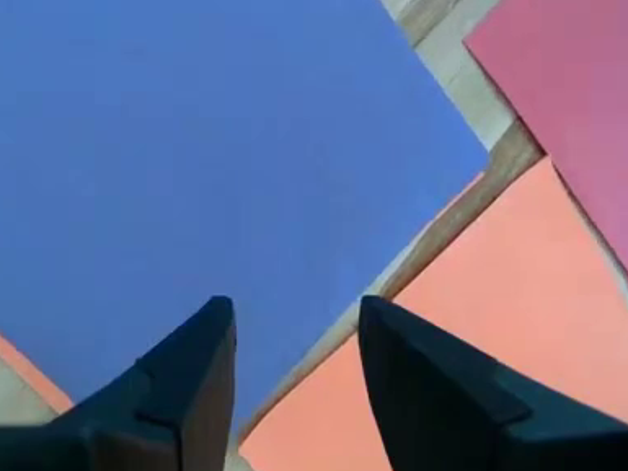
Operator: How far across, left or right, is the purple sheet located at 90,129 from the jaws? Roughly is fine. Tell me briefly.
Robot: 81 millimetres left to line up with the purple sheet located at 90,129.
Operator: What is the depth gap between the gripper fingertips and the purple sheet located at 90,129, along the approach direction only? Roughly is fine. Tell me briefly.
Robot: Around 131 millimetres to go.
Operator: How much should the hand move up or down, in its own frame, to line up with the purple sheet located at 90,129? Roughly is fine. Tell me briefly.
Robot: Jog 20 millimetres up.
